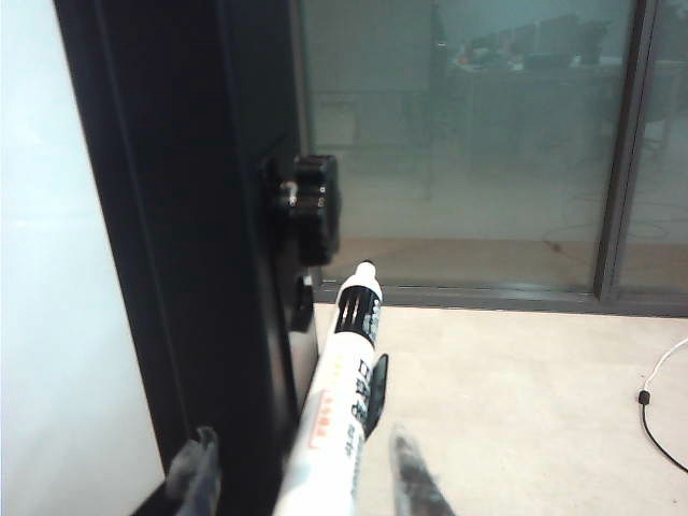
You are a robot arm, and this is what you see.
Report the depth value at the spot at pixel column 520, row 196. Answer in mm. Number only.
1702
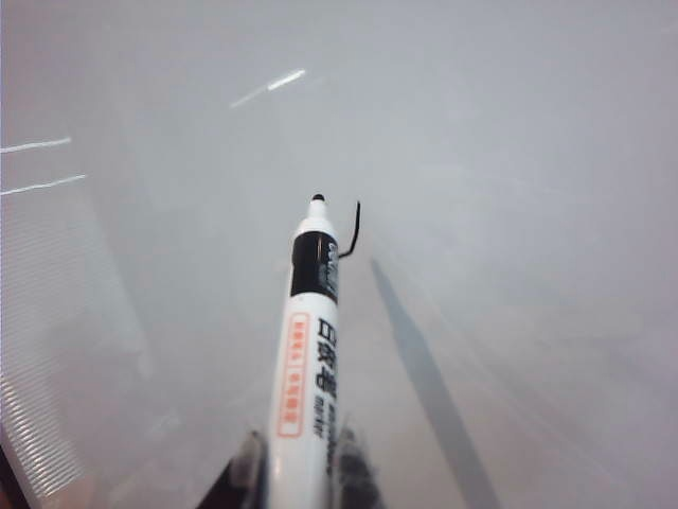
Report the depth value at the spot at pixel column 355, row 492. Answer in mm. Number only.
79
